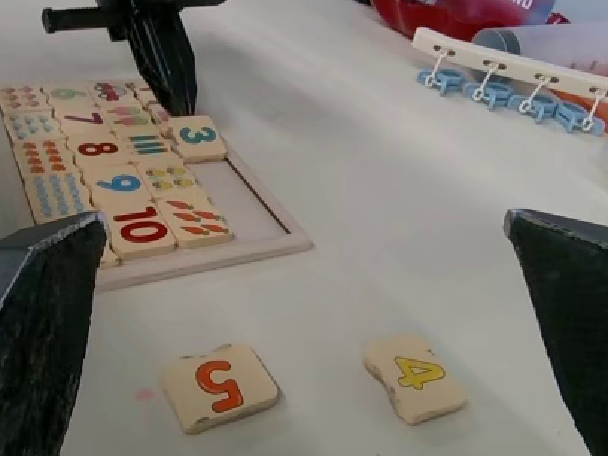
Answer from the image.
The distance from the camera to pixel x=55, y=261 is 77mm.
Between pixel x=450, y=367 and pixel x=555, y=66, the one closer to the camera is pixel x=450, y=367.
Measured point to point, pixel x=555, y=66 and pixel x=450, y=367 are 339mm apart.
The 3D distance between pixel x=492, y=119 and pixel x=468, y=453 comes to 321mm.
